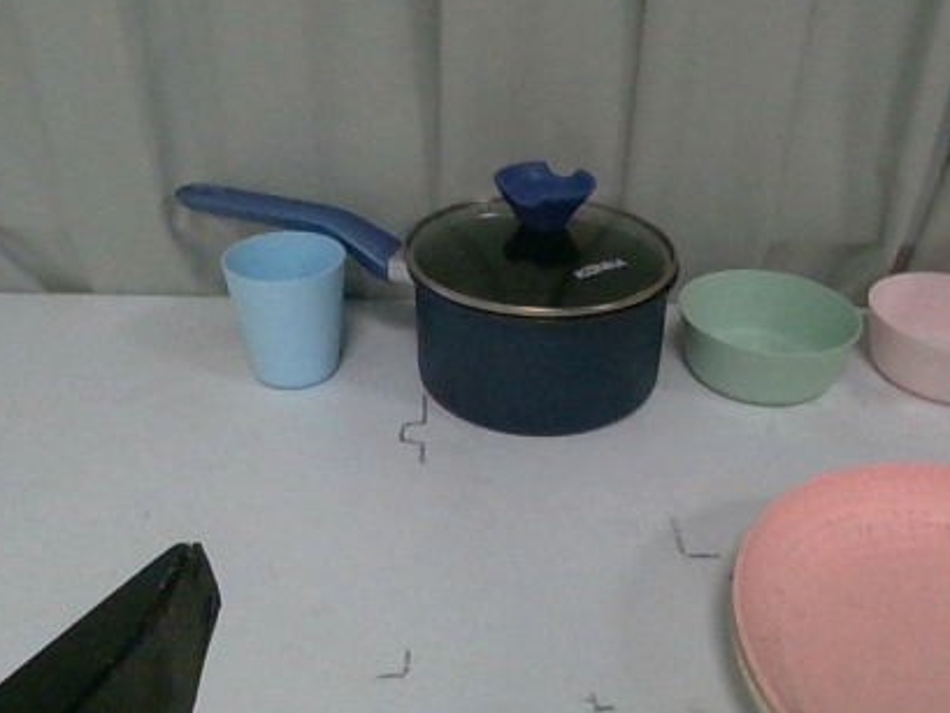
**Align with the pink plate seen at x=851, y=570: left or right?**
From what I can see, right.

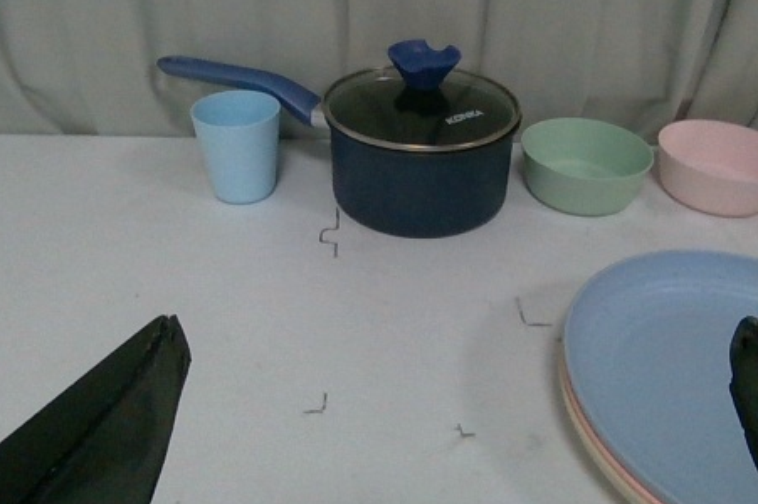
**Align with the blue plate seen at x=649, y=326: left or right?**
From what I can see, right.

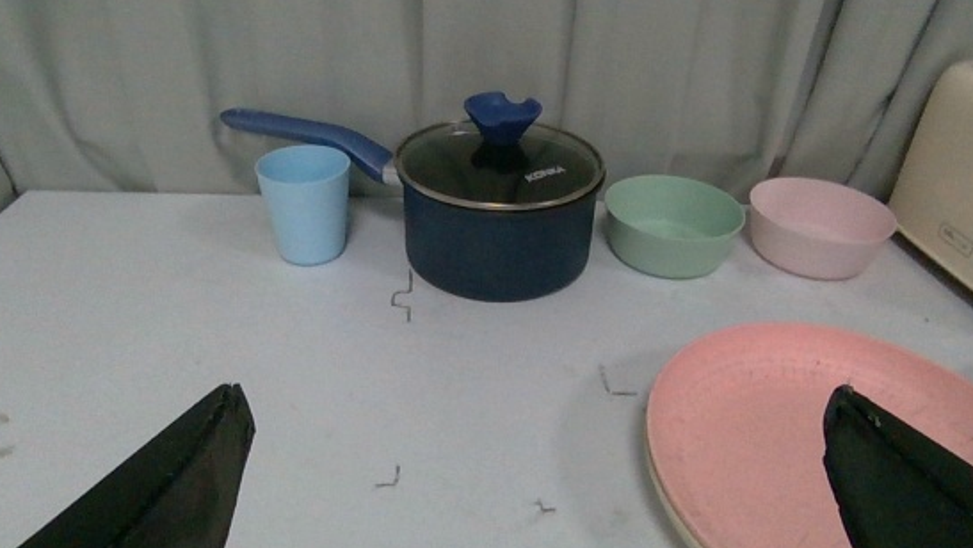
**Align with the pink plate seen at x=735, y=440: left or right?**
From what I can see, right.

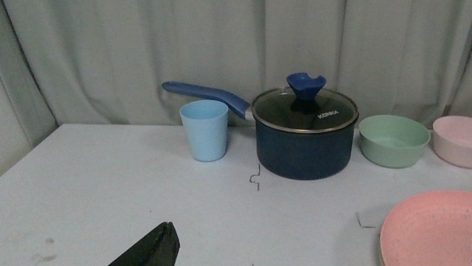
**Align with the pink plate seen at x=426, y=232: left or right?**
From what I can see, right.

